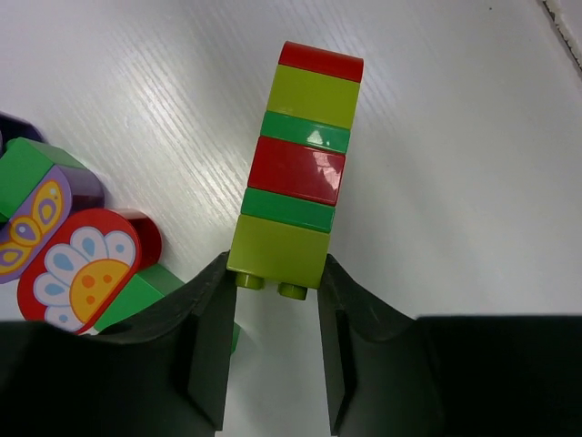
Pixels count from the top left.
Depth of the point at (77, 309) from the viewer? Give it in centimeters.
about 15.8cm
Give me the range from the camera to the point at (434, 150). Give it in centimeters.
about 19.5cm
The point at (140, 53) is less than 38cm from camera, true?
yes
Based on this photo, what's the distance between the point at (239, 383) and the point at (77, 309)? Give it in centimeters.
about 9.0cm
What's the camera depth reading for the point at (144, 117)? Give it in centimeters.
about 18.6cm
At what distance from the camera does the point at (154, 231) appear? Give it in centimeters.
about 18.2cm
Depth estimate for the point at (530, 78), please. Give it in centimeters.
about 19.7cm
